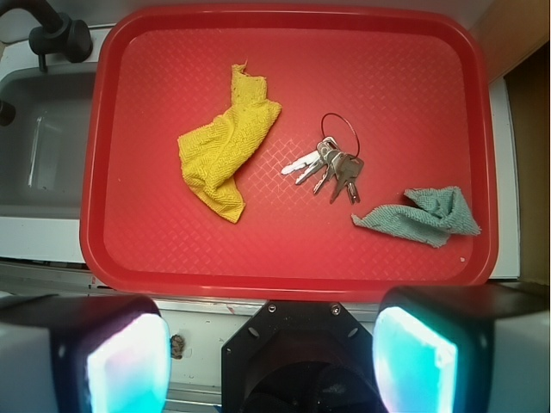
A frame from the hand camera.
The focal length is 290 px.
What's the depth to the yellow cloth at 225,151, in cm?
about 27.4 centimetres
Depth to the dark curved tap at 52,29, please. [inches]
about 11.7 inches
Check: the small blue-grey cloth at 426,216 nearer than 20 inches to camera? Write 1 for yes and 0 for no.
1
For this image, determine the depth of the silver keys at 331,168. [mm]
about 296 millimetres
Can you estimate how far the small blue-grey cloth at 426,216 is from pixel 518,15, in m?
about 0.215 metres
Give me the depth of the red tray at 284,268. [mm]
about 290 millimetres
